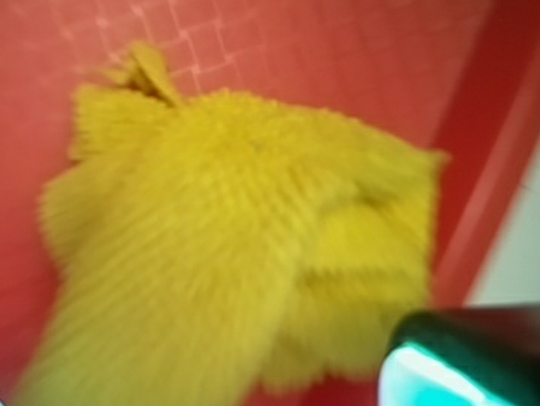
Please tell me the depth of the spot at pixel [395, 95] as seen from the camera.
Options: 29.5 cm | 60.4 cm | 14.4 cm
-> 14.4 cm
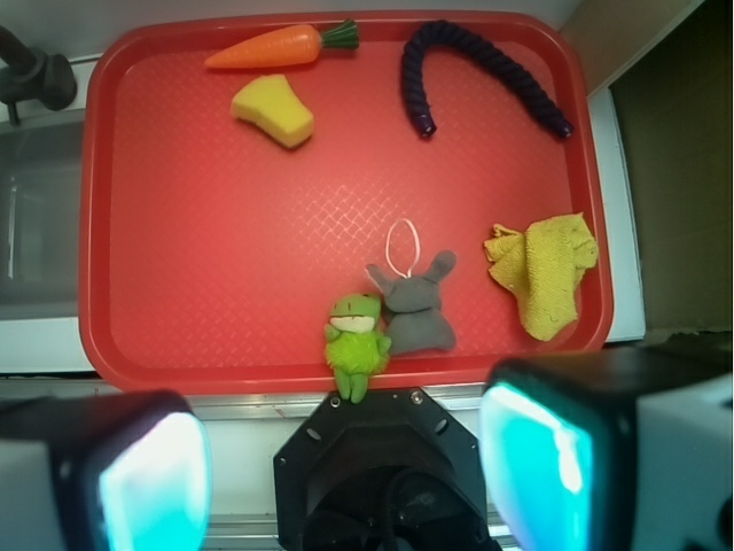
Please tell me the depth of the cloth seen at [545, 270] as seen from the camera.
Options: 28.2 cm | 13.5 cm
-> 28.2 cm
